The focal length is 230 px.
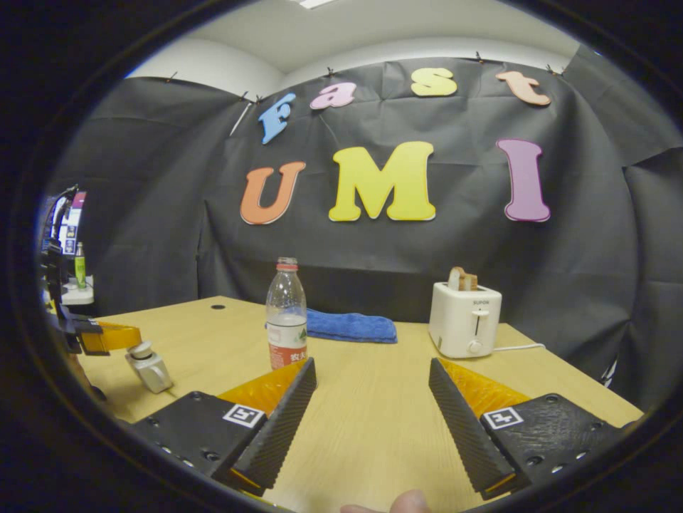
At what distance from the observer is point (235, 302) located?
2.740ft

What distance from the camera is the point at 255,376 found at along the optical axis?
0.313 m

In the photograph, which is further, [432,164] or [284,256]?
[284,256]

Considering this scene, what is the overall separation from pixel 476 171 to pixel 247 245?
34.46 inches

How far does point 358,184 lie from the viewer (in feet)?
2.350

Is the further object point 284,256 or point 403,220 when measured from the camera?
point 284,256

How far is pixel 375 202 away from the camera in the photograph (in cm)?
68.6

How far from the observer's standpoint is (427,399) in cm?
25.6

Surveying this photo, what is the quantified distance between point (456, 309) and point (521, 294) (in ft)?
0.985

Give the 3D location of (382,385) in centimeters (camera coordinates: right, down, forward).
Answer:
(5.8, 23.9, 31.1)

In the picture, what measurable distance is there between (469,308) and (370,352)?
23.7 centimetres

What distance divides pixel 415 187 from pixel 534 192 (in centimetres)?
37.1

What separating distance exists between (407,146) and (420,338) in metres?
0.674

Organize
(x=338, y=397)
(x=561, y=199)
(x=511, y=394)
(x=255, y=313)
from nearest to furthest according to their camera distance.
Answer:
(x=511, y=394) → (x=338, y=397) → (x=561, y=199) → (x=255, y=313)

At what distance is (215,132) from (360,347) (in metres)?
1.480

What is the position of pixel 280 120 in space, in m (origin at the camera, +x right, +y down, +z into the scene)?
(-0.351, -0.800, 0.963)

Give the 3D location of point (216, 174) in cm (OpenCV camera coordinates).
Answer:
(-73.3, -52.5, 108.4)

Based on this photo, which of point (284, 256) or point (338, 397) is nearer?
point (338, 397)

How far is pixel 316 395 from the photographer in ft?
0.942

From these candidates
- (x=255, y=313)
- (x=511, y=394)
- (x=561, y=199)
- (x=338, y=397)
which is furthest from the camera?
(x=255, y=313)

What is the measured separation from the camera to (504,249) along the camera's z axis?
505 mm

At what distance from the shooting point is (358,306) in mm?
696

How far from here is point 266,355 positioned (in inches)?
15.98
